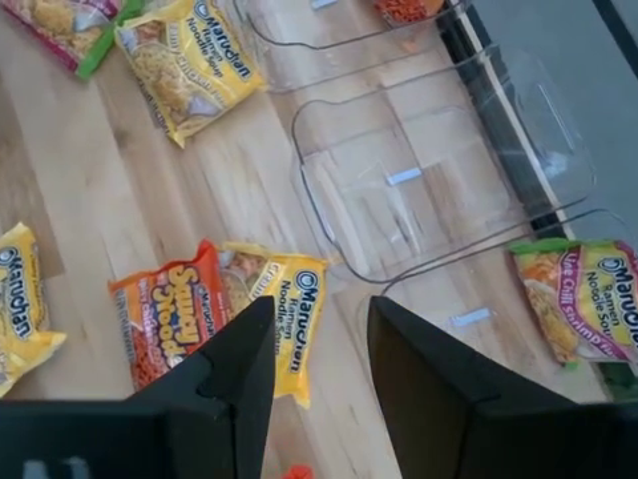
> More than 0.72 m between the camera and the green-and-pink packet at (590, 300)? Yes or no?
no
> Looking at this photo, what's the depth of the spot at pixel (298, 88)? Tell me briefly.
About 0.493 m.
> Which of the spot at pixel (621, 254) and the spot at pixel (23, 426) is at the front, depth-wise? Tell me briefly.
The spot at pixel (23, 426) is closer to the camera.
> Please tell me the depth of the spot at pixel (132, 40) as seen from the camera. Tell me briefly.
0.424 m, roughly.
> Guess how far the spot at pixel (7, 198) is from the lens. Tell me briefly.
Close to 0.407 m.
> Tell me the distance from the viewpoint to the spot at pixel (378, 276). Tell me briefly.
Estimated at 0.468 m.
